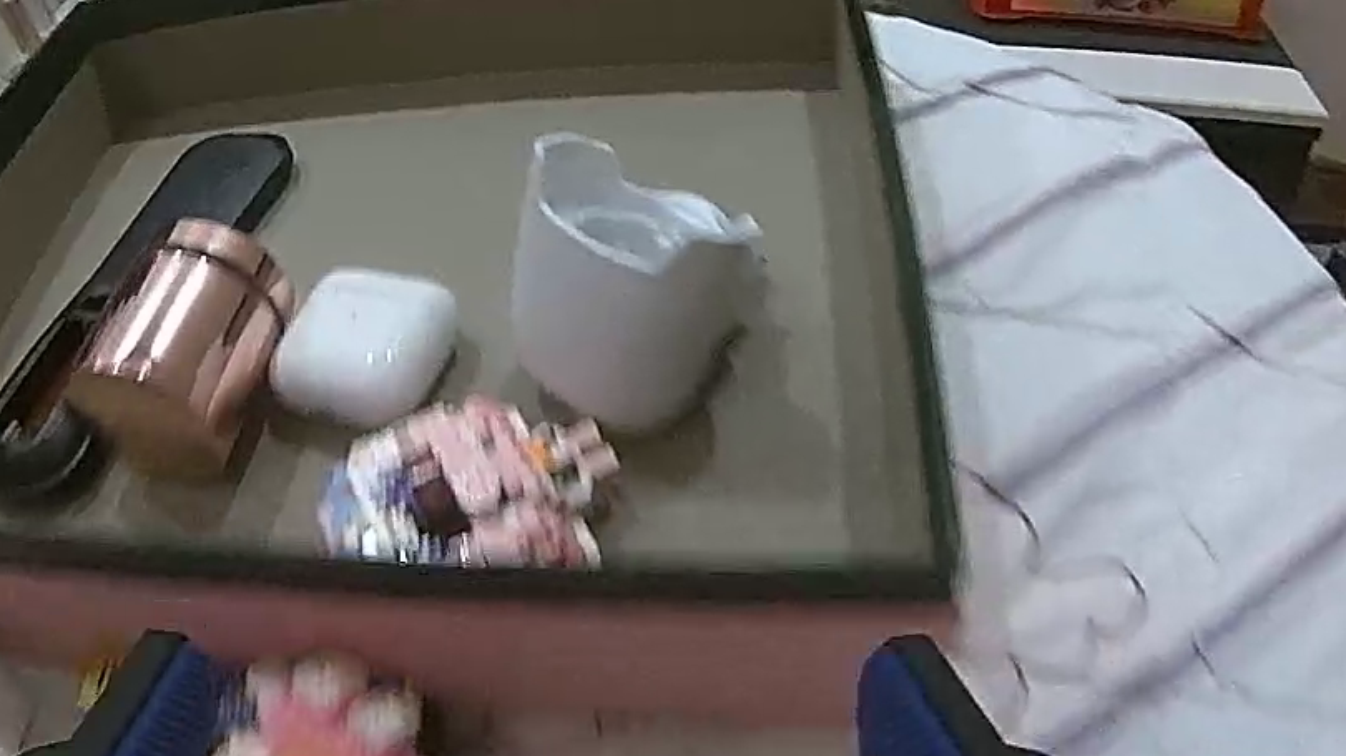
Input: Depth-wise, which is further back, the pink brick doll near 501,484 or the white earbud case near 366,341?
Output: The white earbud case
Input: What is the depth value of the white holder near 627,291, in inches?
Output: 8 inches
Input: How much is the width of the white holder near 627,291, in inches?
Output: 2 inches
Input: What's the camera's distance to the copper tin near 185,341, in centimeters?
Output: 23 centimeters
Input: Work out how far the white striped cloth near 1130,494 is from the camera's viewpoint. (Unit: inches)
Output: 8 inches
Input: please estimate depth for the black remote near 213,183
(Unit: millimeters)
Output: 324 millimeters
